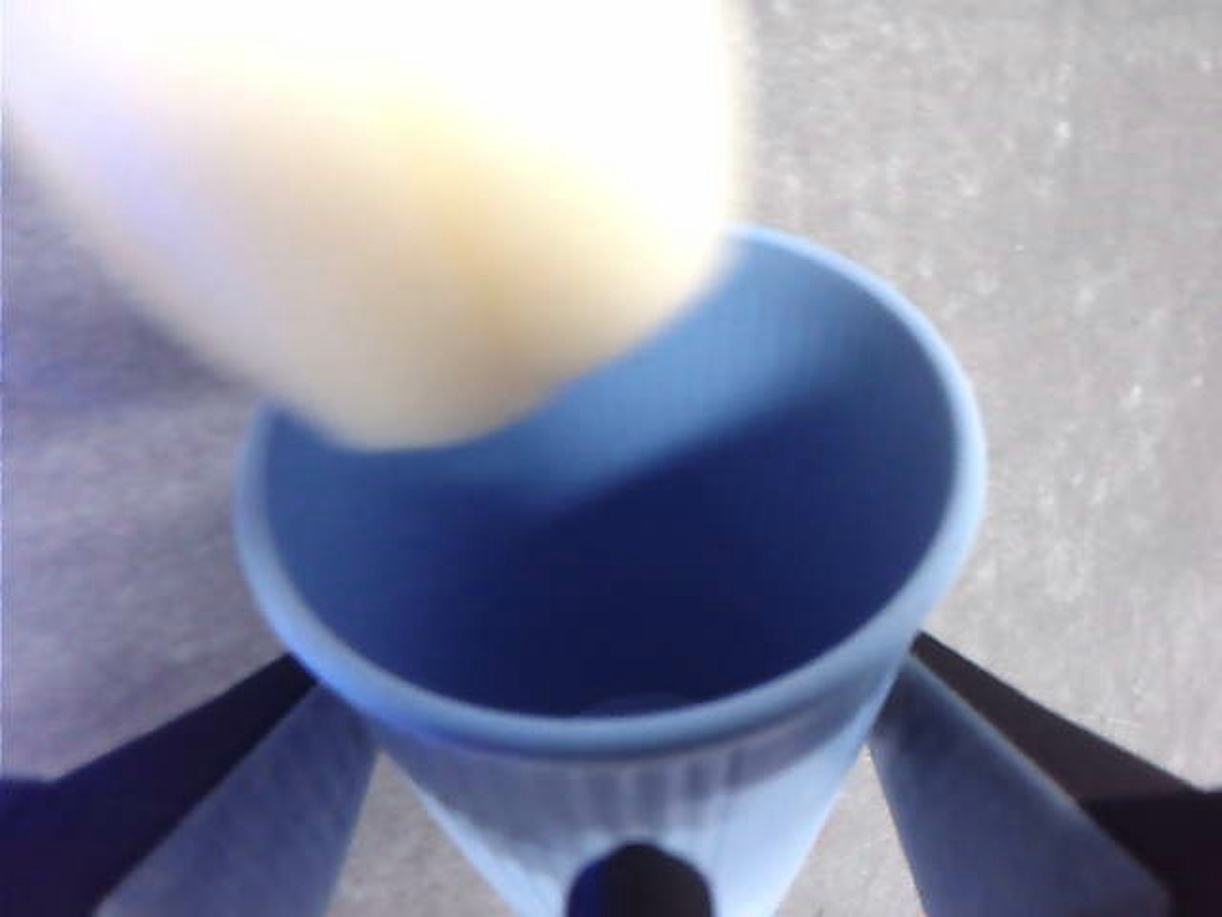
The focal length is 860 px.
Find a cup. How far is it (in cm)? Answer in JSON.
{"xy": [621, 619], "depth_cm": 16.1}
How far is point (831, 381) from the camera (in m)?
0.109
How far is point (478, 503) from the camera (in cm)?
12.7
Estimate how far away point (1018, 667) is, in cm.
38.8
